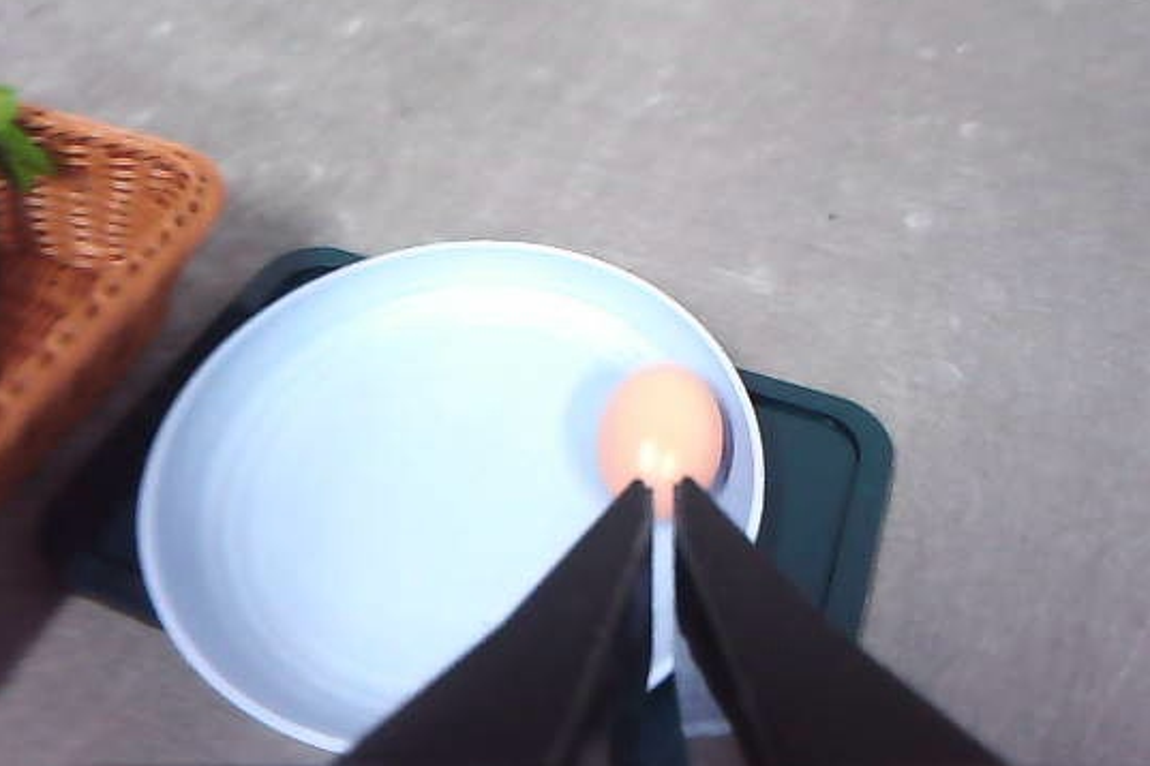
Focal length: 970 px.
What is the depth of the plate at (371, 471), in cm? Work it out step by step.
Physical size ≈ 19.7 cm
Edge pixels: (155, 605), (699, 324)
Size in the image = √((699 - 155)² + (605 - 324)²) = 612 px
Depth = focal length · physical size / size in the image = 970 · 19.7 / 612 = 31.2 cm
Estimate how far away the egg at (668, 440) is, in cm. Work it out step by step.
Physical size ≈ 4.3 cm
Edge pixels: (605, 409), (718, 465)
Size in the image = √((718 - 605)² + (465 - 409)²) = 126 px
Depth = focal length · physical size / size in the image = 970 · 4.3 / 126 = 33.1 cm
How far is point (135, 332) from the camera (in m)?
0.37
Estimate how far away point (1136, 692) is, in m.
0.31
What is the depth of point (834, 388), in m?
0.39
